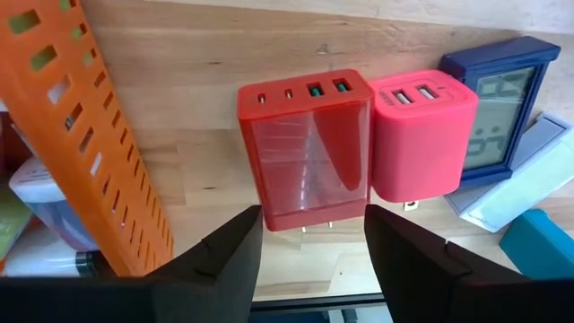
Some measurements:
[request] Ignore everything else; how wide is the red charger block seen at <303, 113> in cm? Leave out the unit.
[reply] 4.2
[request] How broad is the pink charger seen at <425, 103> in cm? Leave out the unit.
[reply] 3.1
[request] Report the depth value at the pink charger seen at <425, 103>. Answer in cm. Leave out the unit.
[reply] 9.4
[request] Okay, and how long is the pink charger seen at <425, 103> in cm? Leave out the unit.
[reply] 4.7
